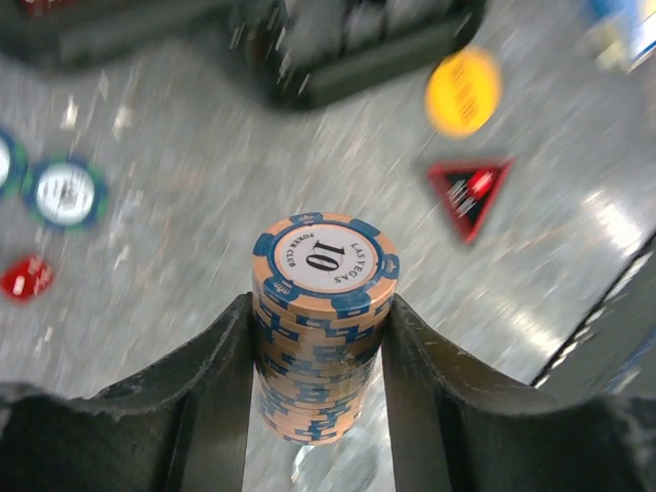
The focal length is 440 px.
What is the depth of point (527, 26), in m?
0.28
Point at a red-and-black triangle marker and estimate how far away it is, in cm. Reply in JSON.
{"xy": [465, 179], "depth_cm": 28.1}
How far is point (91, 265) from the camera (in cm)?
24.0
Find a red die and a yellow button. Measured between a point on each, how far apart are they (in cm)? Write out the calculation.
Red die: pixel (25, 281), depth ≈ 22.0 cm
Yellow button: pixel (462, 91), depth ≈ 27.3 cm
Offset across the image ≈ 26.1 cm
Depth offset = 27.3 - 22.0 = 5.3 cm
Straight-line distance = √(offset across the image² + depth offset²) = √(26.1² + 5.3²) = 26.6 cm
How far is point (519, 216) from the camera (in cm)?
30.6
